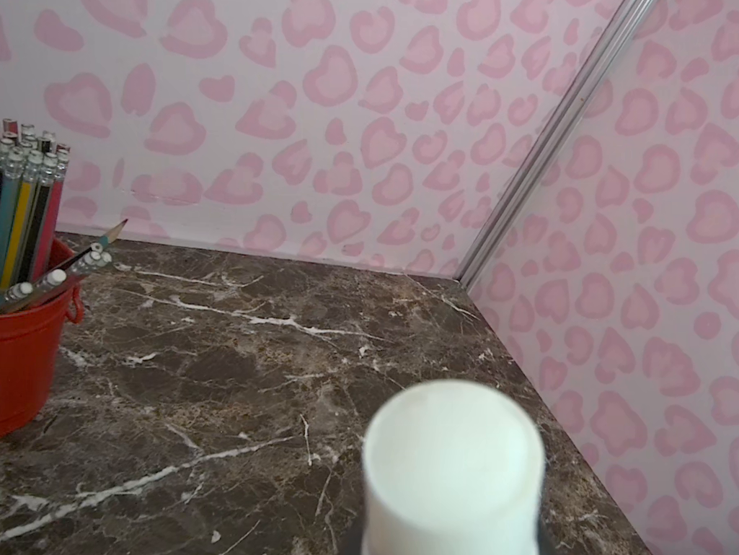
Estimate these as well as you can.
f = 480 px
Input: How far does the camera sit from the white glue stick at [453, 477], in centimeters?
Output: It's roughly 5.9 centimeters from the lens.
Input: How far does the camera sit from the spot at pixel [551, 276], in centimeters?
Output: It's roughly 81.5 centimeters from the lens.
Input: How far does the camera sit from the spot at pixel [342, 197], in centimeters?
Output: It's roughly 73.6 centimeters from the lens.
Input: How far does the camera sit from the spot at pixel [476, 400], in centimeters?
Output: It's roughly 6.6 centimeters from the lens.
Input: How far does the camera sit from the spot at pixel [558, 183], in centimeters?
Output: It's roughly 81.4 centimeters from the lens.
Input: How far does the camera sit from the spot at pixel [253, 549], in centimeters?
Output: It's roughly 40.5 centimeters from the lens.
